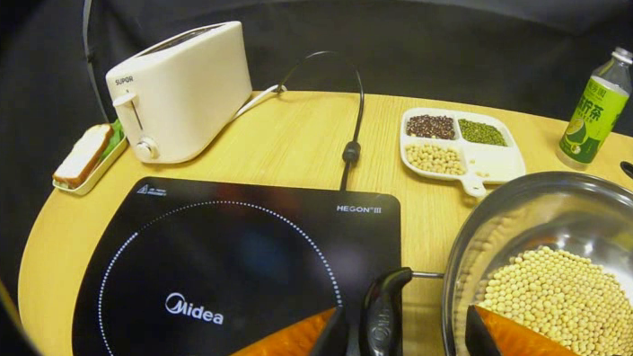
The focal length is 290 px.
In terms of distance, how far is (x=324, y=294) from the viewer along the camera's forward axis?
0.532 feet

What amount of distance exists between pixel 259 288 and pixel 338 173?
173mm

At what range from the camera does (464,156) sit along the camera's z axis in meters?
0.283

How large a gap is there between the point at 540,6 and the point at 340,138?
0.476 m

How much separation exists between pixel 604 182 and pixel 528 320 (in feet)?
0.501

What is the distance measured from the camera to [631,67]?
0.911 feet

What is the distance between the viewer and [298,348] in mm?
103

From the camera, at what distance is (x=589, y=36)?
0.303 metres

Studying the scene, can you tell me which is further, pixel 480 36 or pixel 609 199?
pixel 480 36

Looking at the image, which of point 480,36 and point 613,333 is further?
point 480,36

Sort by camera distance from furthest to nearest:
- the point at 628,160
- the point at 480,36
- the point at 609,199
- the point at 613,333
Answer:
the point at 480,36 > the point at 628,160 > the point at 609,199 > the point at 613,333

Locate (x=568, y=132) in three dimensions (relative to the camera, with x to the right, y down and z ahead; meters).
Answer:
(0.318, -0.076, 0.262)

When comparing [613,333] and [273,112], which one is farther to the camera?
[273,112]

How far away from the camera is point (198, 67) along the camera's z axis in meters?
0.312

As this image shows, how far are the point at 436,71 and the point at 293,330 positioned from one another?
0.542 metres

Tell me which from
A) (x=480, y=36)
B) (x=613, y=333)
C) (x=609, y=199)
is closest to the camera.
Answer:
(x=613, y=333)

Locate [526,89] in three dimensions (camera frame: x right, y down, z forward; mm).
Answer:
(403, -217, 439)

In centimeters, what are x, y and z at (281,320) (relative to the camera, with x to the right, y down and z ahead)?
(-2.7, 9.1, 15.0)

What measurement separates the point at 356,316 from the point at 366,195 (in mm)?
111

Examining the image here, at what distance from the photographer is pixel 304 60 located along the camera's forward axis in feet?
1.725

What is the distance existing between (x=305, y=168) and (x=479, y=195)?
187mm

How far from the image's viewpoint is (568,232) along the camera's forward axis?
17.1 cm

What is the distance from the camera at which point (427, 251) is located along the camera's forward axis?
213 millimetres
